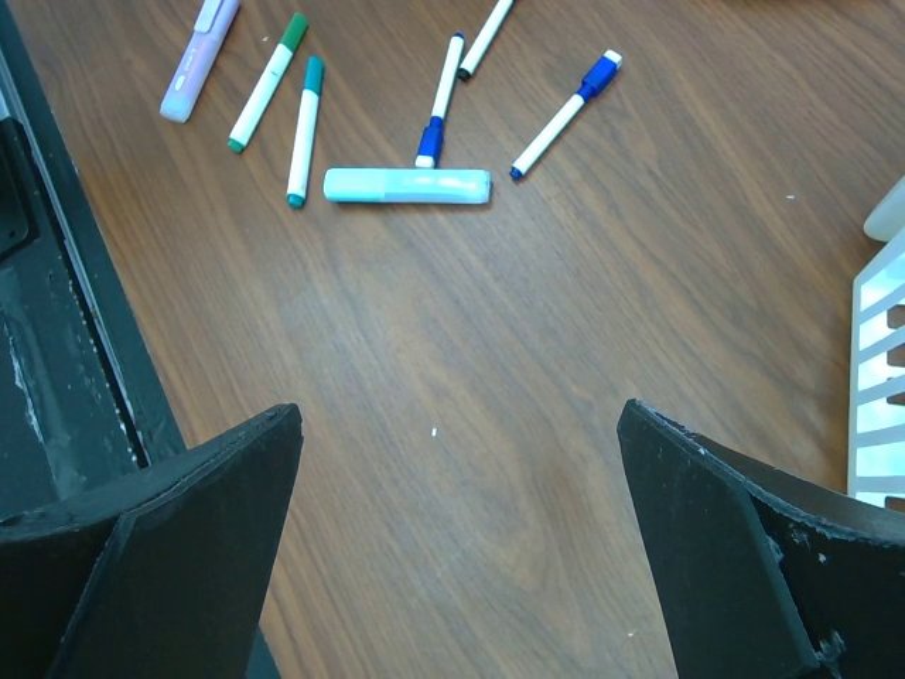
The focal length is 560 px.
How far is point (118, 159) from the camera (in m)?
0.46
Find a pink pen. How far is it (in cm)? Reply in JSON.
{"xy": [190, 78], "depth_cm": 44.3}
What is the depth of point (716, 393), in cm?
33.2
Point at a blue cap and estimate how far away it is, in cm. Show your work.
Location: (604, 70)
Edges: (581, 97), (619, 54)
Size in the image = sqrt((619 - 581)^2 + (97 - 54)^2) = 57 px
Actual size: about 3.9 cm
Distance from the camera = focal length * actual size / size in the image = 560 * 3.9 / 57 = 38.3 cm
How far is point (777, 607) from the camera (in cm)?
7.6
